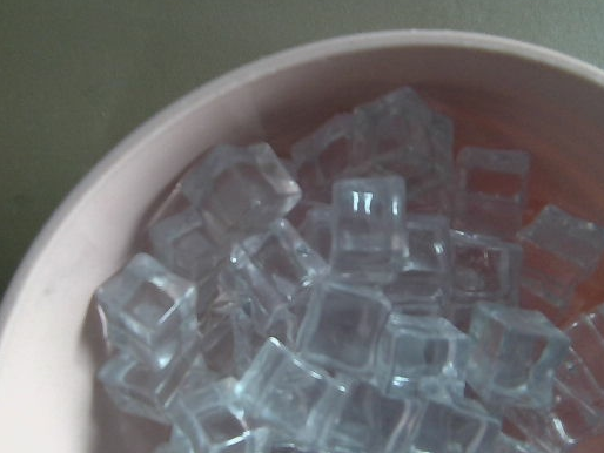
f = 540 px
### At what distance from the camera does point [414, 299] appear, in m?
0.164 metres

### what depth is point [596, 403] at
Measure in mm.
177 millimetres

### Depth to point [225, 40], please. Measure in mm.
212 millimetres

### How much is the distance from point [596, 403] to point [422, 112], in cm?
11.4 centimetres

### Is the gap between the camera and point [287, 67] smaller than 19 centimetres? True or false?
true

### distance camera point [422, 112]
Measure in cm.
15.1 centimetres

